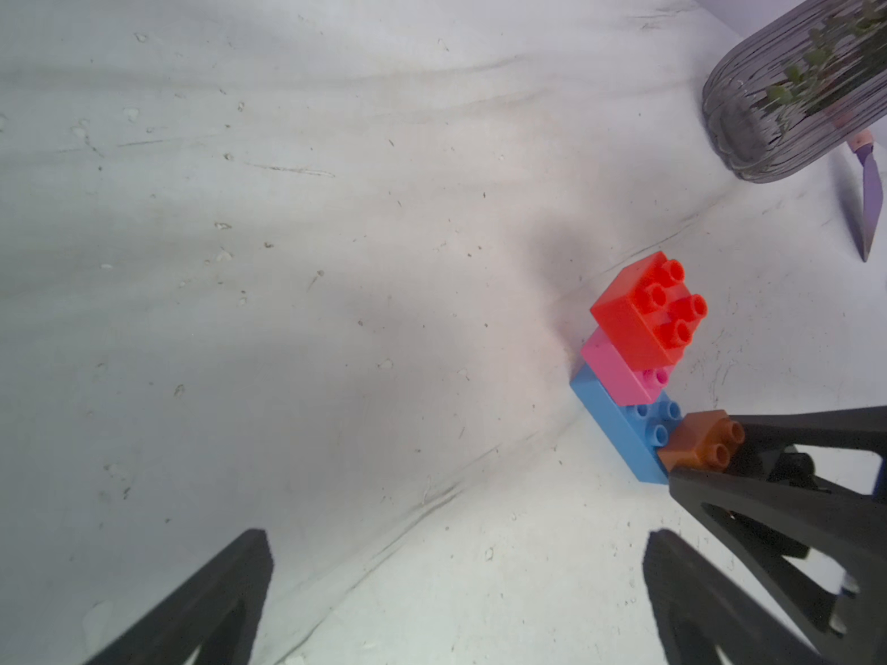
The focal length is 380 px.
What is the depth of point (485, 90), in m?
0.208
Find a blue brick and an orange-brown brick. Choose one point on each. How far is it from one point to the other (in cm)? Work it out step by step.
Blue brick: at (639, 426), depth ≈ 18.2 cm
Orange-brown brick: at (707, 436), depth ≈ 17.1 cm
Gap in the image plane ≈ 2.5 cm
Depth gap = 18.2 - 17.1 = 1.1 cm
Total distance = √(gap in the image plane² + depth gap²) = √(2.5² + 1.1²) = 2.7 cm
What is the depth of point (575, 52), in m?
0.251
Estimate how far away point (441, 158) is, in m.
0.187
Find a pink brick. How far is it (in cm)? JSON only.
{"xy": [632, 388], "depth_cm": 16.3}
